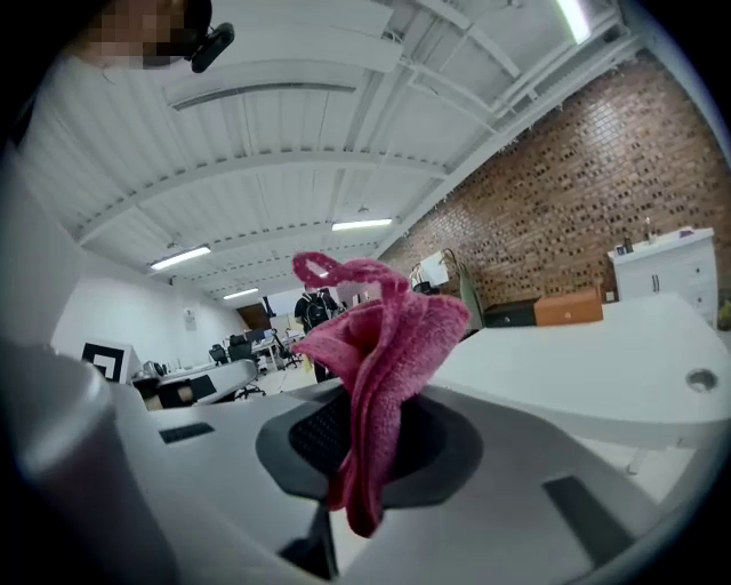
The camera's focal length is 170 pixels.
How far is the point at 308,381 from me, looking through this camera in feet? Digits only.
9.7

From the camera, how far is the point at 423,198 in feet? Digits only.
10.2

What's the z-distance of the point at 330,237 from the camera in feet? Digits only.
13.6

